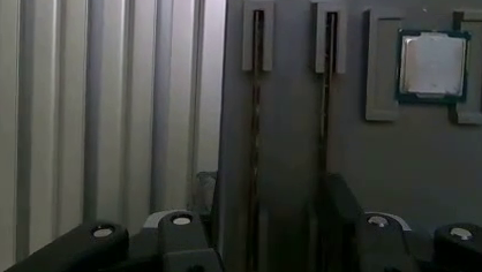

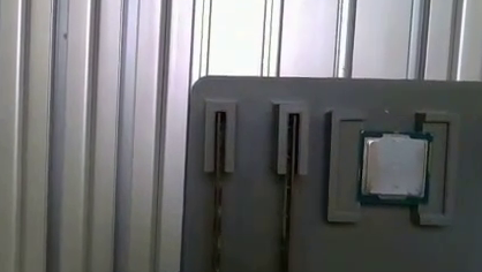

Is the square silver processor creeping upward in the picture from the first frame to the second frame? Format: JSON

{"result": "no"}

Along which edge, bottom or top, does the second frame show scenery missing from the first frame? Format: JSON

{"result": "top"}

